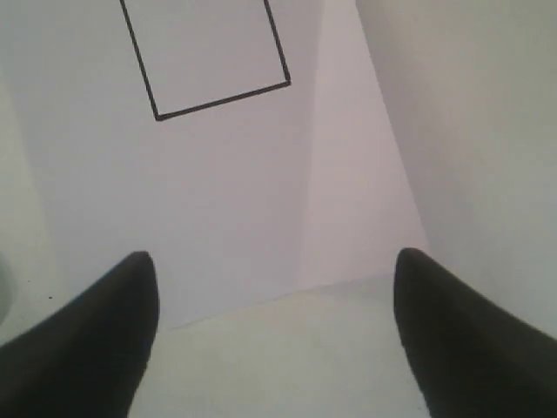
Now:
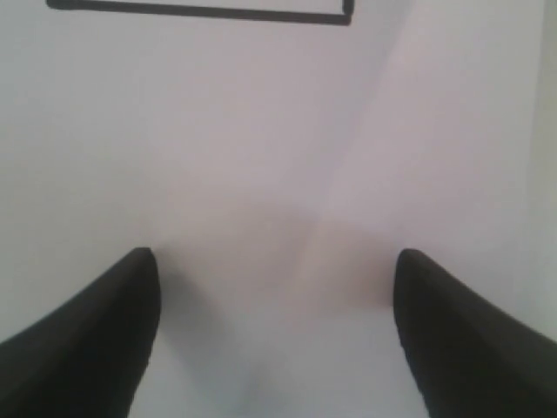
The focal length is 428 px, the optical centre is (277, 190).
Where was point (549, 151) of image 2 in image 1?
[402, 129]
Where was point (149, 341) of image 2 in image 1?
on the gripper
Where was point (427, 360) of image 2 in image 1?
on the gripper
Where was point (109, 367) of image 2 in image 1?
on the gripper
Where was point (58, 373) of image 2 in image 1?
on the gripper
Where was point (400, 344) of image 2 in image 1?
on the gripper
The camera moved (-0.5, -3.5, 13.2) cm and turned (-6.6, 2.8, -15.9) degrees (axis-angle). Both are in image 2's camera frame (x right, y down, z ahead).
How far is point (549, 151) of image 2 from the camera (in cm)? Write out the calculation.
Match in image 1: (402, 129)
Lens distortion: small
Without the rotation = (402, 129) rotated by (6.6, -2.8, 15.9) degrees = (401, 114)
Disparity in x = 401 - 549 = -148 px
Pixels from centre = 401 - 277 = 124 px
Depth = (focal length * move right - pixels from centre * move ahead) / disparity = (428 * (-0.5) - 124 * 13.2) / (-148) = (-214 - 1636.8) / (-148) = -1850.8 / (-148) = 12.5 cm
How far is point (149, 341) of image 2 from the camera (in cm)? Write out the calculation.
Match in image 1: it moves with the camera, so can't triangulate
Depth by eye ≈ 11.1 cm
